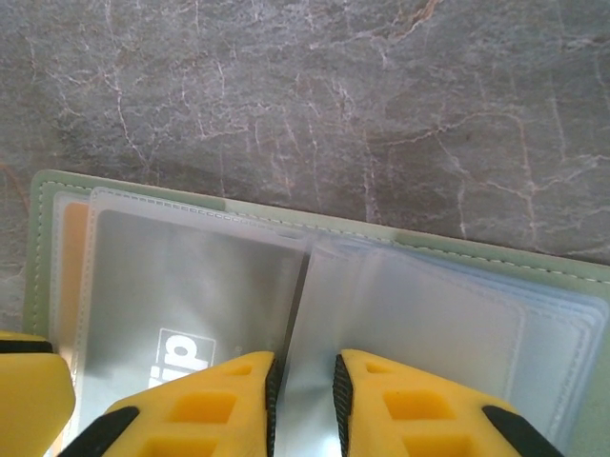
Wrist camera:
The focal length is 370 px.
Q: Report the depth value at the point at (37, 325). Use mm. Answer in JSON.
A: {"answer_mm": 117}
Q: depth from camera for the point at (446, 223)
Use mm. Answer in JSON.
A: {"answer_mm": 86}
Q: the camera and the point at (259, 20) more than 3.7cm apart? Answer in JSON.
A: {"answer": true}
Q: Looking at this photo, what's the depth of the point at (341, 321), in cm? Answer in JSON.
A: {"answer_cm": 9.1}
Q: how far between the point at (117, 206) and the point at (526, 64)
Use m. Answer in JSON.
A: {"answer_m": 0.107}
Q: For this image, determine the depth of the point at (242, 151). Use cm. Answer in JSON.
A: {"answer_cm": 9.5}
